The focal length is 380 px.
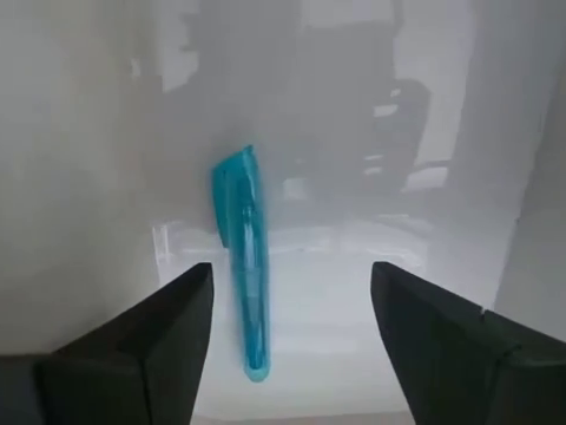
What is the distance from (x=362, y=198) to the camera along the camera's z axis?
0.419ft

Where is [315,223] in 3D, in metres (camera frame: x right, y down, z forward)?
(0.011, 0.004, 0.129)

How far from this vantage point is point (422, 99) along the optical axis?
0.12 metres

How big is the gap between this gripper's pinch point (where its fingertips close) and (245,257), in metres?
0.02

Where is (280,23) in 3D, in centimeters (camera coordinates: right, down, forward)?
(-0.1, -5.2, 10.4)

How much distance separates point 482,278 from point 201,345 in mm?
108

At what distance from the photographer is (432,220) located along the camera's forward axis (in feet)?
0.44

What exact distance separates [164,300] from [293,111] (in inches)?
2.61

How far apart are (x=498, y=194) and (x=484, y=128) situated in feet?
0.08

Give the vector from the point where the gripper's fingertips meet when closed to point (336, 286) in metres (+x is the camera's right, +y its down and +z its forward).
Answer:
(0.016, 0.007, 0.030)

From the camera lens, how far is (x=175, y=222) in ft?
0.41

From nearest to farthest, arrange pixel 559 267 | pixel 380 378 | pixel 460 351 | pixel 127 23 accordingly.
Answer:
1. pixel 460 351
2. pixel 127 23
3. pixel 559 267
4. pixel 380 378

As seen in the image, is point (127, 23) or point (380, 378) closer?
point (127, 23)

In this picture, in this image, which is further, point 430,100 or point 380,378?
point 380,378

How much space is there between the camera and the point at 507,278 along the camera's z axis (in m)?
0.14

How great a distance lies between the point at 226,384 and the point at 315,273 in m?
0.06

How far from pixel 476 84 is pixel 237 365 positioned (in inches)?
5.09

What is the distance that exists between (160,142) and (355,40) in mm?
63

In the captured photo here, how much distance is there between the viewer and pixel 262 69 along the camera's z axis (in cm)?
10.8

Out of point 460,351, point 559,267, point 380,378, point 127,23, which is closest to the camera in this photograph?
point 460,351

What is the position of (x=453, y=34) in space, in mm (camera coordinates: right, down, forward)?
(48, -50, 110)

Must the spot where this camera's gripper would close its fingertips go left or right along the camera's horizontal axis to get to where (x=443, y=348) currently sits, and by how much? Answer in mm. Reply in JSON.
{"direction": "right", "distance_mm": 27}

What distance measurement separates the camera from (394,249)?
0.448 feet

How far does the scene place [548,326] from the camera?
0.13 m

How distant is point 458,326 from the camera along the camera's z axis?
69mm

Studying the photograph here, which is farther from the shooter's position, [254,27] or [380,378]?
[380,378]

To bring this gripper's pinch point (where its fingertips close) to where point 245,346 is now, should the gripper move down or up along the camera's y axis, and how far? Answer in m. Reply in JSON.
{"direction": "down", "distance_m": 0.031}
